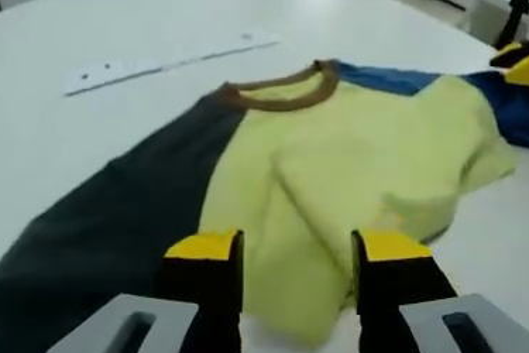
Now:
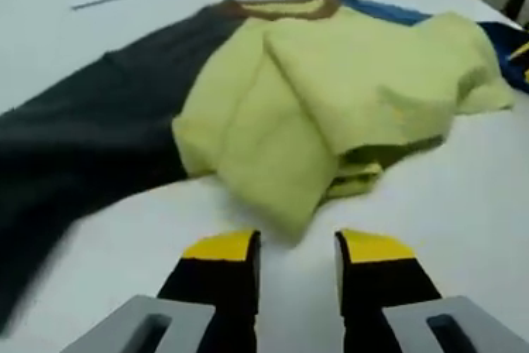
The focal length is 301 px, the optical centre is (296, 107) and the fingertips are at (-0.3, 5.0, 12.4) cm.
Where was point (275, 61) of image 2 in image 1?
[280, 168]
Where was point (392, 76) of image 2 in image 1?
[396, 171]
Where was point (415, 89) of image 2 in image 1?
[419, 186]
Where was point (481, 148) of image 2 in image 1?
[486, 221]
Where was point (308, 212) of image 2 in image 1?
[326, 327]
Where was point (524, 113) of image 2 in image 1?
[524, 172]
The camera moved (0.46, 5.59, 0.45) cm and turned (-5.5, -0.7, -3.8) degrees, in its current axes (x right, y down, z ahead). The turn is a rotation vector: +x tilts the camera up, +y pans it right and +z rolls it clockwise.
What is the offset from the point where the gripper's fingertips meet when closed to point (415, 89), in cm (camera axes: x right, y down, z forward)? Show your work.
In image 1: (419, 186)
Lens distortion: too large to triangulate
Depth ≈ 19.4 cm
Right of the camera ≈ 8.1 cm
Down from the camera ≈ -1.2 cm
From the fingertips = (right, down, depth) - fingertips = (8.1, -1.2, 19.4) - (-0.3, 5.0, 12.4) = (8.4, -6.2, 7.0) cm
Would closing now pinch that exact spot? no
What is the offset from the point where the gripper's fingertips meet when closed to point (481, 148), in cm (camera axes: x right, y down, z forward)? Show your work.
In image 1: (486, 221)
Lens distortion: too large to triangulate
Depth ≈ 19.2 cm
Right of the camera ≈ 13.8 cm
Down from the camera ≈ 3.1 cm
From the fingertips = (right, down, depth) - fingertips = (13.8, 3.1, 19.2) - (-0.3, 5.0, 12.4) = (14.1, -1.9, 6.8) cm
Would closing now pinch that exact spot? no
